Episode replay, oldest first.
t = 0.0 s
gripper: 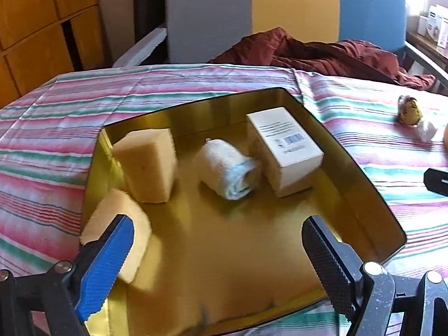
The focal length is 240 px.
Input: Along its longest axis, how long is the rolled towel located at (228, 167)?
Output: around 7.4 cm
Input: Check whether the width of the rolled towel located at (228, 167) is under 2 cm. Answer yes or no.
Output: no
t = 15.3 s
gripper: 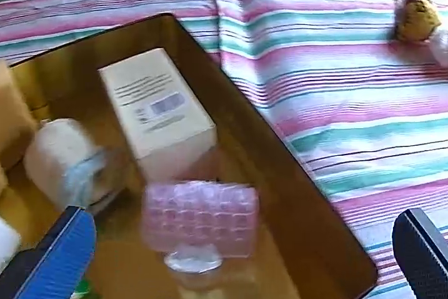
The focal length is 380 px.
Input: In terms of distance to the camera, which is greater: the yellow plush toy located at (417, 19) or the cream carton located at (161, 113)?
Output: the yellow plush toy
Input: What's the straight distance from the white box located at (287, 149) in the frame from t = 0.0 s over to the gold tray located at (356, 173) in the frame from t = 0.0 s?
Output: around 7.9 cm
